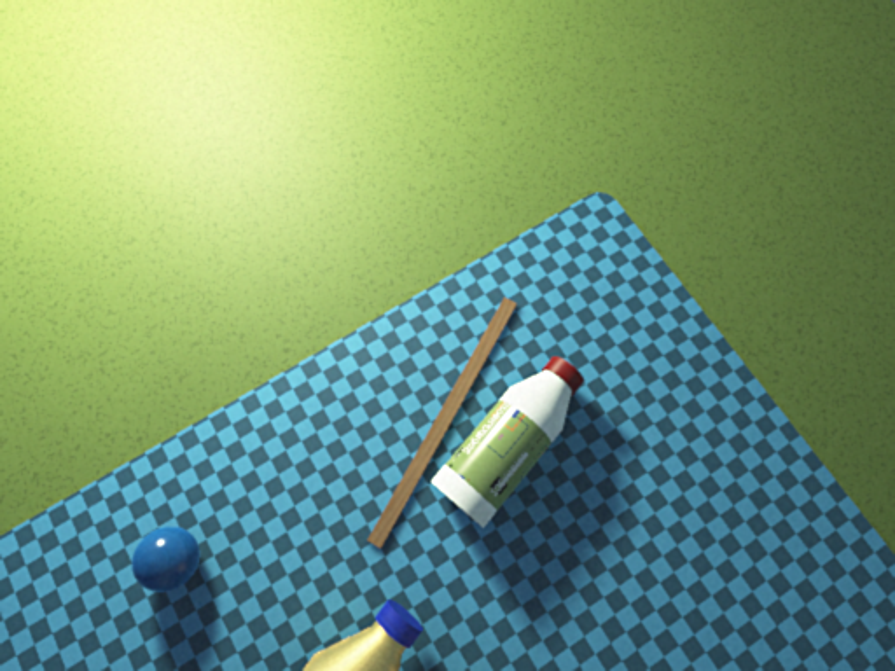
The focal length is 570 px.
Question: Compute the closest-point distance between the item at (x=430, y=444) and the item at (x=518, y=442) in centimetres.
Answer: 1.5

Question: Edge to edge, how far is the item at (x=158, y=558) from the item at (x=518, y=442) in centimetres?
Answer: 17.1

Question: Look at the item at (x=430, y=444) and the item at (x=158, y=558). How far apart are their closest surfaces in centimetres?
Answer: 11.7

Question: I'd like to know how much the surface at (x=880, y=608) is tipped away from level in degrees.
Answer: 0

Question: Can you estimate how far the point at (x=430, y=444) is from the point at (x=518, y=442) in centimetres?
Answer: 7.6

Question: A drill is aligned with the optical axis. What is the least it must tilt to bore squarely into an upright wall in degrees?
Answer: 74

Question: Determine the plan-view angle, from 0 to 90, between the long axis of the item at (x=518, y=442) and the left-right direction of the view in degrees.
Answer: 49

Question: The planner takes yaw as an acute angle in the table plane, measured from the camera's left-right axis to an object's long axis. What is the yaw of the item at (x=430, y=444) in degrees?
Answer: 61

